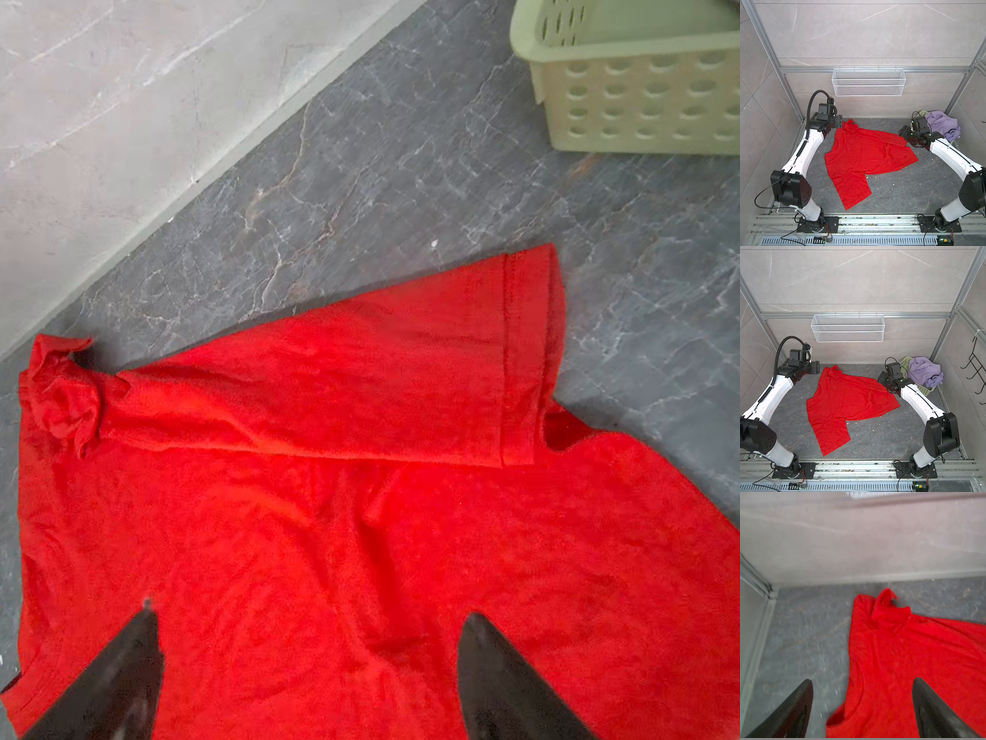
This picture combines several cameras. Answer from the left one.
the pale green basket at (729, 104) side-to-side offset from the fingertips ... right by 7 inches
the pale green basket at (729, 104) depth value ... 7 inches
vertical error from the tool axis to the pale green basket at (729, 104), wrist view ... up by 4 inches
